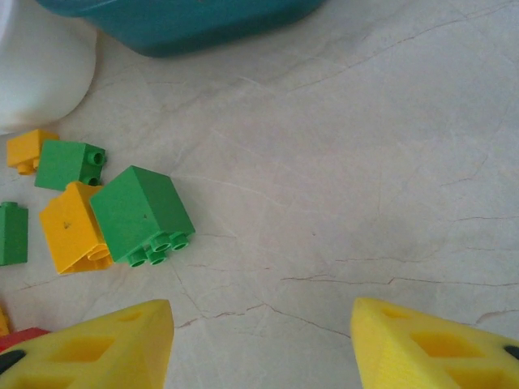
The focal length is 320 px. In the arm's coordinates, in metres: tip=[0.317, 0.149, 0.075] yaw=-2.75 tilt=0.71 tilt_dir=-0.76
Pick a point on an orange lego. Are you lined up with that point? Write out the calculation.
Orange lego: at (24, 147)
Going straight down, the gripper lands at: (304, 291)
Offset right in the image ≈ -0.183 m
Offset up in the image ≈ 0.089 m
Image right, in the arm's axes = (cos(yaw), sin(yaw)) = (cos(-2.75), sin(-2.75)) = (-0.924, -0.382)
Image up, in the arm's axes = (-sin(yaw), cos(yaw)) = (0.382, -0.924)
Move = offset right · image right + offset up · image up = -0.183 · (-0.924, -0.382) + 0.089 · (0.382, -0.924) = (0.203, -0.012) m
New position = tip + move = (0.317, 0.149) + (0.203, -0.012) = (0.520, 0.137) m
Length of the move = √(0.203² + (-0.012)²) = 0.203 m
Lined up (within 0.02 m)? 0.203 ≥ 0.02, so no
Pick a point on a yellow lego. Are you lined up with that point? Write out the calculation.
Yellow lego: at (78, 247)
Going straight down, the gripper lands at: (304, 291)
Offset right in the image ≈ -0.110 m
Offset up in the image ≈ 0.022 m
Image right, in the arm's axes = (cos(yaw), sin(yaw)) = (cos(-2.75), sin(-2.75)) = (-0.924, -0.382)
Image up, in the arm's axes = (-sin(yaw), cos(yaw)) = (0.382, -0.924)
Move = offset right · image right + offset up · image up = -0.110 · (-0.924, -0.382) + 0.022 · (0.382, -0.924) = (0.110, 0.022) m
New position = tip + move = (0.317, 0.149) + (0.110, 0.022) = (0.427, 0.171) m
Length of the move = √(0.110² + 0.022²) = 0.112 m
Lined up (within 0.02 m)? 0.112 ≥ 0.02, so no
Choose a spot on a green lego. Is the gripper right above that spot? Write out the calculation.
Green lego: at (141, 215)
Going straight down, the gripper lands at: (304, 291)
Offset right in the image ≈ -0.070 m
Offset up in the image ≈ 0.037 m
Image right, in the arm's axes = (cos(yaw), sin(yaw)) = (cos(-2.75), sin(-2.75)) = (-0.924, -0.382)
Image up, in the arm's axes = (-sin(yaw), cos(yaw)) = (0.382, -0.924)
Move = offset right · image right + offset up · image up = -0.070 · (-0.924, -0.382) + 0.037 · (0.382, -0.924) = (0.079, -0.007) m
New position = tip + move = (0.317, 0.149) + (0.079, -0.007) = (0.396, 0.142) m
Length of the move = √(0.079² + (-0.007)²) = 0.079 m
Lined up (within 0.02 m)? 0.079 ≥ 0.02, so no
